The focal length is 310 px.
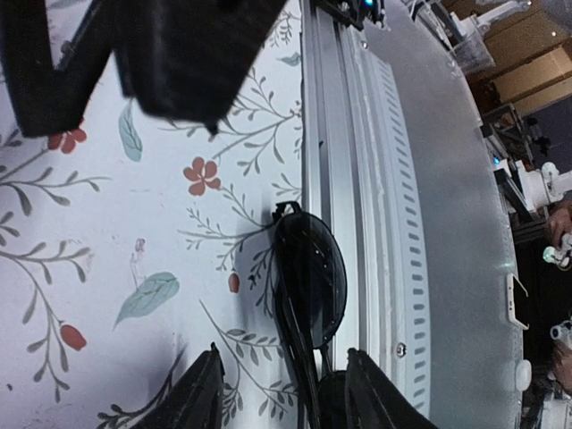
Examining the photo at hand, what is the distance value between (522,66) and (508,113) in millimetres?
2119

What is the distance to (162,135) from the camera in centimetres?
12.6

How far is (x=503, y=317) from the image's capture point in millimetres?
353

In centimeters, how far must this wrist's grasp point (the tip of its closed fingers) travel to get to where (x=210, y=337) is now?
3.6

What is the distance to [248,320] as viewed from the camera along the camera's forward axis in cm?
12.7

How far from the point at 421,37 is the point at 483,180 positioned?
0.947 feet

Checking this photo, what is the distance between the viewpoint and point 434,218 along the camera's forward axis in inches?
10.26

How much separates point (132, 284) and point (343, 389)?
0.357ft

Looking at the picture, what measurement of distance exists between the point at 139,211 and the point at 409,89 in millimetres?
327

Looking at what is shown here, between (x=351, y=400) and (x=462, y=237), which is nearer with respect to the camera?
(x=351, y=400)

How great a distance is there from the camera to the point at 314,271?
0.14 m

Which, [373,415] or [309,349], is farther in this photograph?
[309,349]

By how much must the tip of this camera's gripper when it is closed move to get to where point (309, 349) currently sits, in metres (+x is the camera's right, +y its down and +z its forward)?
(0.012, 0.012, 0.036)

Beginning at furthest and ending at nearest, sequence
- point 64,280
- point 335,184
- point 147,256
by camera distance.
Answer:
point 335,184, point 147,256, point 64,280

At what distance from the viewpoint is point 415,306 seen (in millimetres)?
203

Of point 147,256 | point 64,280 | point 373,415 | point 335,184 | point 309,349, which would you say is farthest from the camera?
point 335,184

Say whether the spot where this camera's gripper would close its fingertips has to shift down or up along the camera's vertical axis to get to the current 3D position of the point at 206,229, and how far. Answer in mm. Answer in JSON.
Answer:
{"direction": "up", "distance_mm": 43}

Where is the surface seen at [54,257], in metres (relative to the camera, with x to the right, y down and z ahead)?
(-0.081, 0.017, 0.086)

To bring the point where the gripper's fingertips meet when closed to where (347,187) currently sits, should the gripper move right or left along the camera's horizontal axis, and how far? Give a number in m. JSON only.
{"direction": "right", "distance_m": 0.040}

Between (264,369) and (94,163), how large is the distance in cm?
11.4

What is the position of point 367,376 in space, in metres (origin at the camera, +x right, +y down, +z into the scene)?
(0.023, 0.046, 0.073)

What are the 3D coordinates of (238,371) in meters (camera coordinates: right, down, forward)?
(-0.019, 0.069, 0.116)

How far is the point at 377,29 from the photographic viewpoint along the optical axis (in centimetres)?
32.9

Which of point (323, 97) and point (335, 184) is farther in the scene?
point (323, 97)

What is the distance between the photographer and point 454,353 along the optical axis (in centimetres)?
22.8

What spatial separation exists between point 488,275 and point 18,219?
0.45m

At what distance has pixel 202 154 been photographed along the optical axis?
0.446ft
